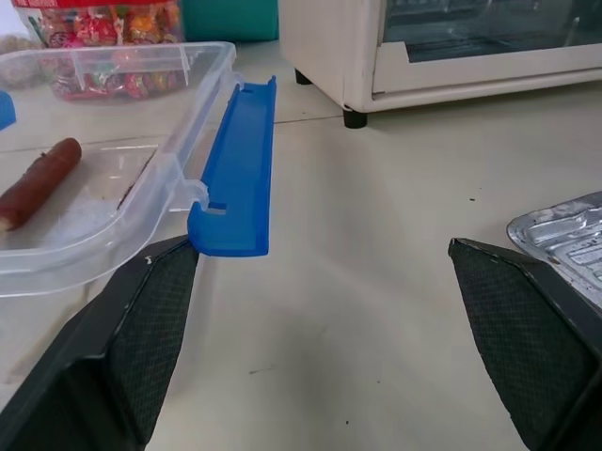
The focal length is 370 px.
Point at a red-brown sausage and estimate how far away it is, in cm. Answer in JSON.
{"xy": [39, 179], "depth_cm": 20.5}
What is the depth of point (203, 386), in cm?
12.5
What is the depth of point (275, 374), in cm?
12.7
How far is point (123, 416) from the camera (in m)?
0.06
